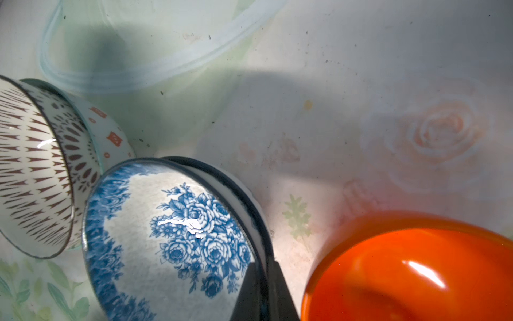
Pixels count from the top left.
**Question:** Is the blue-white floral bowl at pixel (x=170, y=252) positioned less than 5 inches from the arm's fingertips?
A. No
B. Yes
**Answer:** B.

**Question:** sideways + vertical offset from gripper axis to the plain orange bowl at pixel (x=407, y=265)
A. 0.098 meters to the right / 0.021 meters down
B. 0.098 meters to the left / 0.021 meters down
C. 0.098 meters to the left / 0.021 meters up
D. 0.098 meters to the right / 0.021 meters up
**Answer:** A.

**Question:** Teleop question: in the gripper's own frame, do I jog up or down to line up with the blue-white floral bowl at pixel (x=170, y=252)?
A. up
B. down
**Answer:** B.

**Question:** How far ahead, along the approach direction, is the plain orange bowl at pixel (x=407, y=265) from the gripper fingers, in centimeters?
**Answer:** 1.8 centimeters

